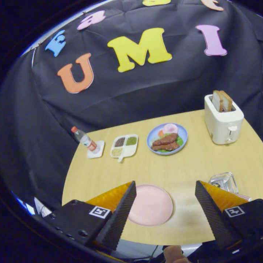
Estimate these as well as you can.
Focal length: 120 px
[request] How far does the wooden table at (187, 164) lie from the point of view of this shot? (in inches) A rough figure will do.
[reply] 16 inches
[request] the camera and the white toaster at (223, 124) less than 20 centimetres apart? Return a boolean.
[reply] false
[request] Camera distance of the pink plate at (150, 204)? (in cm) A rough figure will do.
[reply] 34 centimetres
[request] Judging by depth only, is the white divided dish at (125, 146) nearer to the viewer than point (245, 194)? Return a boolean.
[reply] false
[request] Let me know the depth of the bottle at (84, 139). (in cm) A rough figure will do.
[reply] 61 centimetres
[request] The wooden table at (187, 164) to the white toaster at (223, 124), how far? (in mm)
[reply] 233 millimetres
